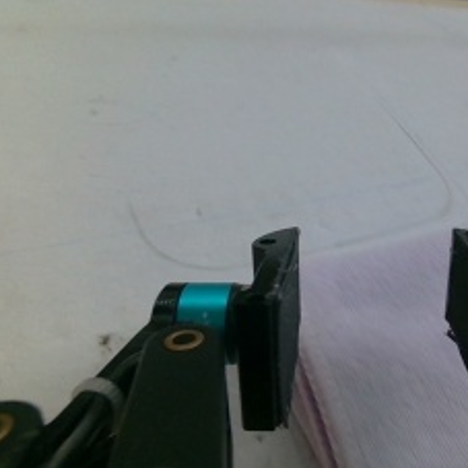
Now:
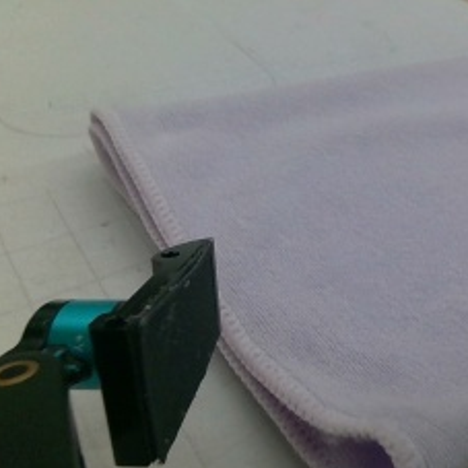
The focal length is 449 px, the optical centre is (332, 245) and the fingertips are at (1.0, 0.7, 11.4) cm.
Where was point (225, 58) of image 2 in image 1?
[392, 150]
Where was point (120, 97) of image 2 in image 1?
[277, 206]
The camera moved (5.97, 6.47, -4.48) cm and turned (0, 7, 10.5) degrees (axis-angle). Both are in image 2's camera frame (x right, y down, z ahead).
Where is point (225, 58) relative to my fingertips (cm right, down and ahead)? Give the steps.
Same point in image 1: (392, 150)
Lens distortion: small
Corrected for the turn = (392, 150) rotated by (0, -7, -10.5) degrees = (319, 146)
Parallax in x = 319 - 225 = 94 px
Pixels from centre = 319 - 332 = -13 px
Depth = (focal length · move right - pixels from centre · move ahead) / parallax = (449 · 5.97 - (-13) · (-4.48)) / 94 = (2680.53 - 58.24) / 94 = 2622.29 / 94 = 27.9 cm
Right of the camera = (x - centre x) · depth / focal length = (225 - 332) · 27.9 / 449 = -6.6 cm
Down from the camera = (y - centre y) · depth / focal length = (58 - 245) · 27.9 / 449 = -11.6 cm
From the fingertips = (right, down, depth) - fingertips = (-6.6, -11.6, 27.9) - (1.0, 0.7, 11.4) = (-7.6, -12.3, 16.5) cm
Between the fingers? no
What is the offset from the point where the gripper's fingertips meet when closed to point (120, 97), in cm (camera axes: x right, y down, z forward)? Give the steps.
Same point in image 1: (277, 206)
Lens distortion: small
Corrected for the turn = (277, 206) rotated by (0, -7, -10.5) degrees = (214, 221)
Parallax in y = 221 - 97 = 124 px
Pixels from centre = 221 - 245 = -24 px
Depth = (focal length · move down - pixels from centre · move ahead) / parallax = (449 · 6.47 - (-24) · (-4.48)) / 124 = (2905.03 - 107.52) / 124 = 2797.51 / 124 = 22.6 cm
Right of the camera = (x - centre x) · depth / focal length = (120 - 332) · 22.6 / 449 = -10.7 cm
Down from the camera = (y - centre y) · depth / focal length = (97 - 245) · 22.6 / 449 = -7.4 cm
From the fingertips = (right, down, depth) - fingertips = (-10.7, -7.4, 22.6) - (1.0, 0.7, 11.4) = (-11.7, -8.1, 11.2) cm
Between the fingers? no
